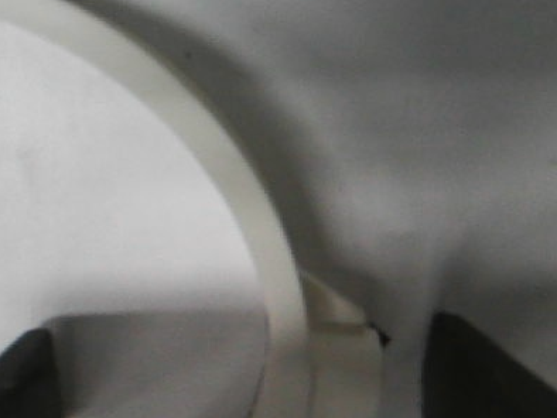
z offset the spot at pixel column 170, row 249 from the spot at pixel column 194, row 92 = 2.3 cm
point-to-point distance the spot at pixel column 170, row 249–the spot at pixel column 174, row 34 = 3.8 cm
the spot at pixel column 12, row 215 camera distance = 12.2 cm
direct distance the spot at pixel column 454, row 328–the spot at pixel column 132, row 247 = 5.8 cm
